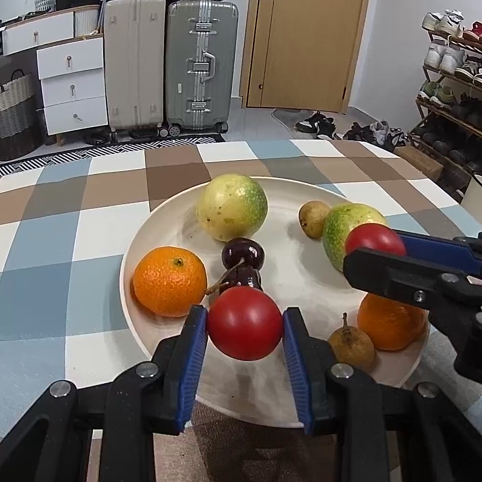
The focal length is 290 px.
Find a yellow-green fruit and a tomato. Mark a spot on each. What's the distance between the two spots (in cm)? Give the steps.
Yellow-green fruit: pixel (232, 207), depth ≈ 18.7 cm
Tomato: pixel (245, 323), depth ≈ 10.8 cm
Offset in the image plane ≈ 5.3 cm
Depth offset = 18.7 - 10.8 = 7.9 cm
Total distance = sqrt(offset in the image plane^2 + depth offset^2) = sqrt(5.3^2 + 7.9^2) = 9.5 cm
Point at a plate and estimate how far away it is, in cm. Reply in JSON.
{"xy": [253, 392], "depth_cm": 13.4}
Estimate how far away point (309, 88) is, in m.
1.958
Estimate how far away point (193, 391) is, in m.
0.085
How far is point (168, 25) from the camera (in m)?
1.059
